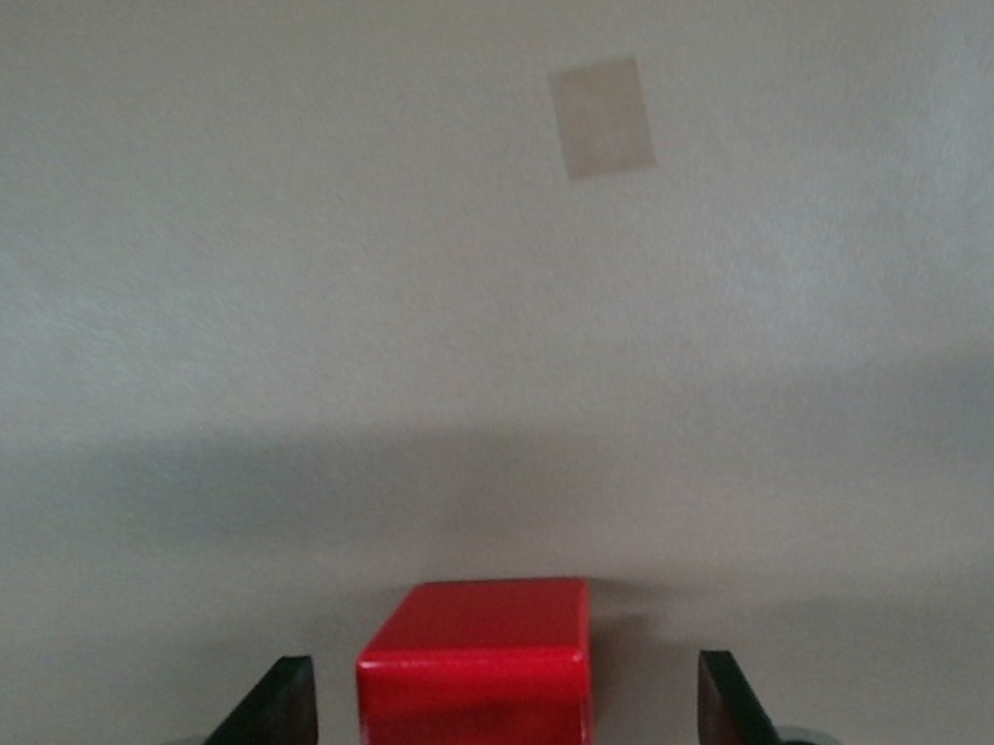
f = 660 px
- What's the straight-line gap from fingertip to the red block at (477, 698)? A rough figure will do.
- 1 in.
